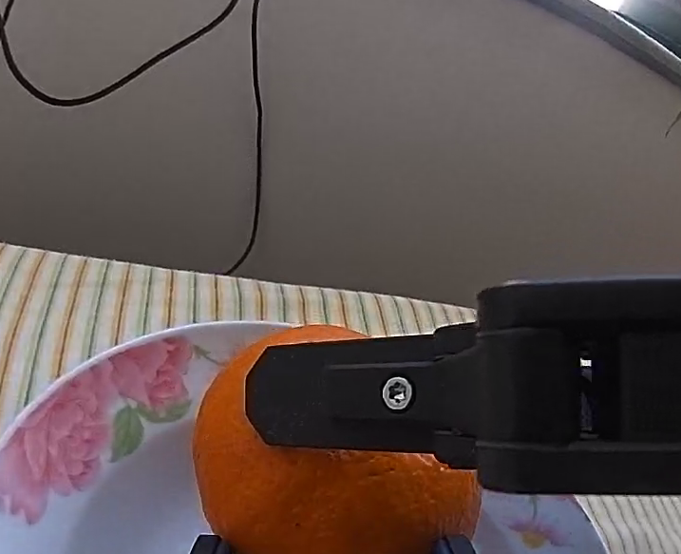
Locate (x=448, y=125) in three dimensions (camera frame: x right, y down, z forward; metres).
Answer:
(0.081, -0.117, 0.430)

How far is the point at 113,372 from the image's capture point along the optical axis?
5.74 inches

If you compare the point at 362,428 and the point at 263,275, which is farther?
the point at 263,275

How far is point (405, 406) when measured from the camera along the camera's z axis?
7.6 cm

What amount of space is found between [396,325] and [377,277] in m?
0.243

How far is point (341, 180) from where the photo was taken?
17.48 inches

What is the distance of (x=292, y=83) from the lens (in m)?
0.391

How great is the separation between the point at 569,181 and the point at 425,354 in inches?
17.75

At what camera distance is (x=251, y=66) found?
37.7 centimetres

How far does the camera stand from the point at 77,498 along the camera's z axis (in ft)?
0.401

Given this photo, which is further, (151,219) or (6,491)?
(151,219)

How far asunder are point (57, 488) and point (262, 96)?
325 millimetres

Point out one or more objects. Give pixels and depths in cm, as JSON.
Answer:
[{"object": "plate", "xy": [61, 452], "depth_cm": 12.5}]

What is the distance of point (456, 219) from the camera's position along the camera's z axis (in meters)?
0.483

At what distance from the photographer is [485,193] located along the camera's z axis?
1.547 ft

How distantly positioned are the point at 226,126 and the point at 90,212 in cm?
12.0

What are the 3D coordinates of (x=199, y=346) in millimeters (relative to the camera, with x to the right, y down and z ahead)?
(-41, 19, 165)

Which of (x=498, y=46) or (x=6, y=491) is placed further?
(x=498, y=46)
